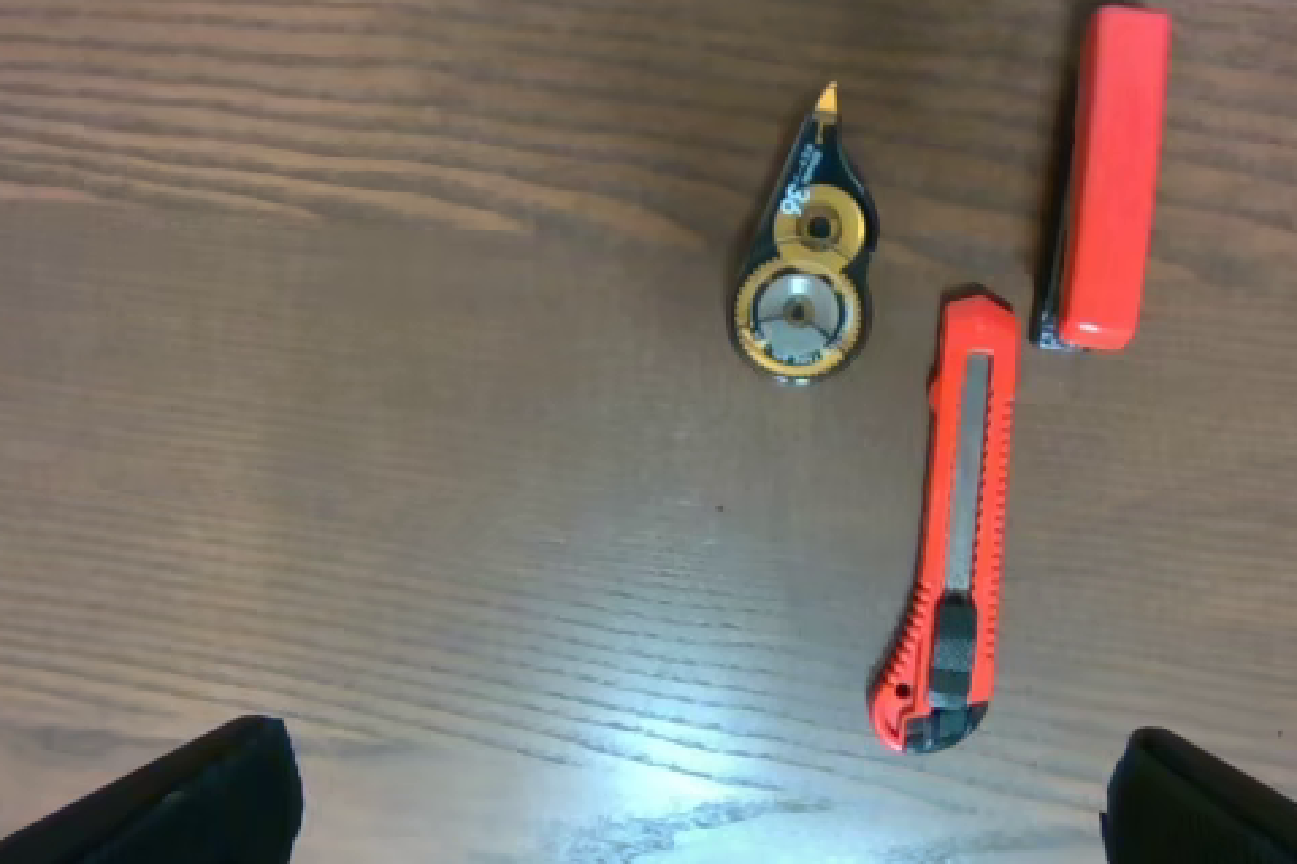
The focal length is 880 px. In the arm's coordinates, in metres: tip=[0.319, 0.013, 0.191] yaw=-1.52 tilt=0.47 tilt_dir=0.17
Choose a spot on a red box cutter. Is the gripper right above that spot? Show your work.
Red box cutter: pixel (935, 678)
Going straight down, the gripper lands at: (732, 565)
Error right in the image ≈ 0.065 m
Error up in the image ≈ -0.033 m
Image right, in the arm's axes = (cos(yaw), sin(yaw)) = (cos(-1.52), sin(-1.52)) = (0.051, -0.999)
Image up, in the arm's axes = (-sin(yaw), cos(yaw)) = (0.999, 0.051)
Move = error right × image right + error up × image up = 0.065 × (0.051, -0.999) + (-0.033) × (0.999, 0.051) = (-0.030, -0.067) m
New position = tip + move = (0.319, 0.013) + (-0.030, -0.067) = (0.289, -0.054) m
Length of the move = √((-0.030)² + (-0.067)²) = 0.073 m
Lined up (within 0.02 m)? 0.073 ≥ 0.02, so no
